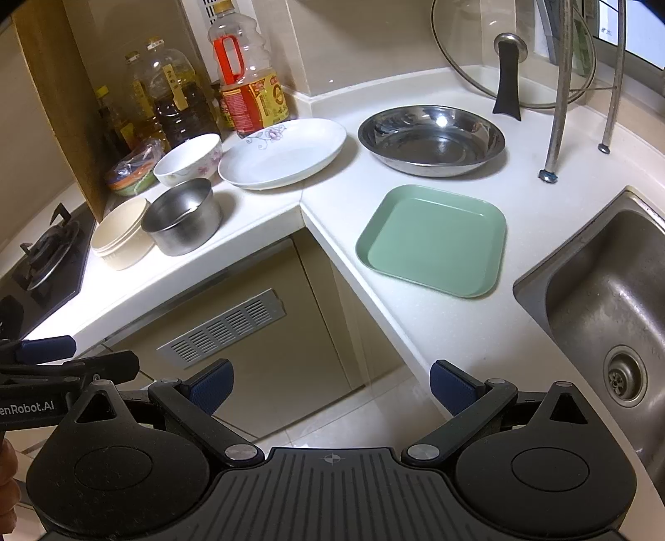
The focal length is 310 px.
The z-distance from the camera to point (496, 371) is twenty-two centimetres.
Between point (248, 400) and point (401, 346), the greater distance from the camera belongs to point (248, 400).
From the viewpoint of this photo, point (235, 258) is forty centimetres away.
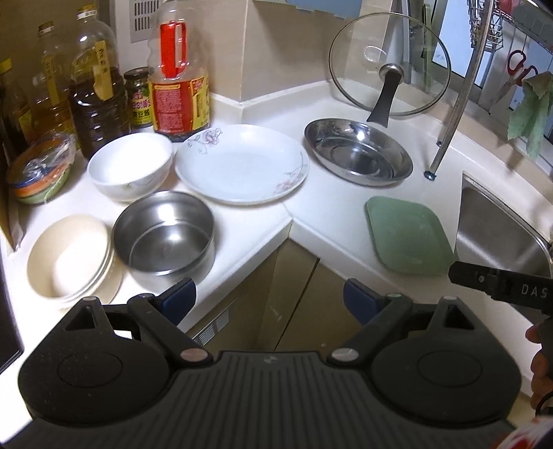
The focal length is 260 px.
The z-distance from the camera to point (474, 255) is fifty-nine centimetres.
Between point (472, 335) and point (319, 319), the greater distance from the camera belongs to point (319, 319).
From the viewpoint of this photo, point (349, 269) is thirty-two centimetres away.
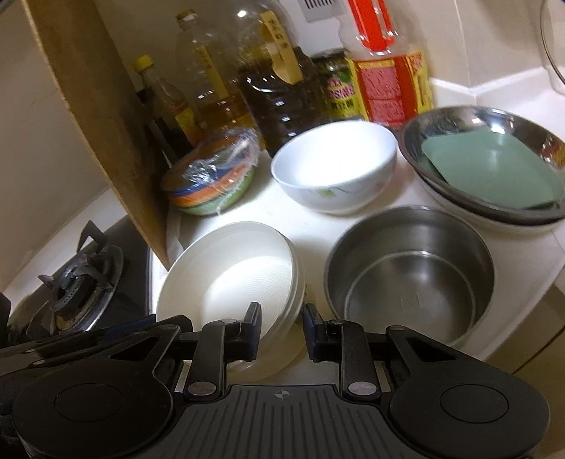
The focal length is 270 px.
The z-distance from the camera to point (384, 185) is twenty-three centimetres.
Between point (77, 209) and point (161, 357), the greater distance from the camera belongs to point (77, 209).
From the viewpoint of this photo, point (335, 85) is thirty-nine centimetres away.
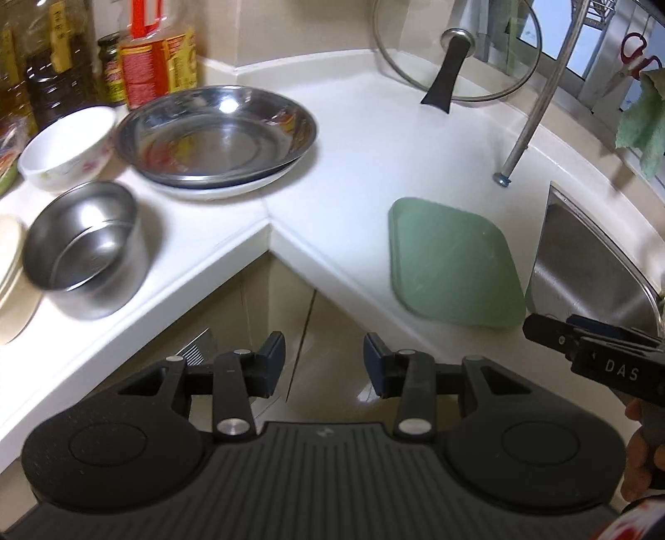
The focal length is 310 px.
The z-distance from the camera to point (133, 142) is twenty-five centimetres.
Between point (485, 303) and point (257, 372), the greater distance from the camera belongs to point (485, 303).
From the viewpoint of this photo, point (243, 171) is twenty-four centimetres away.
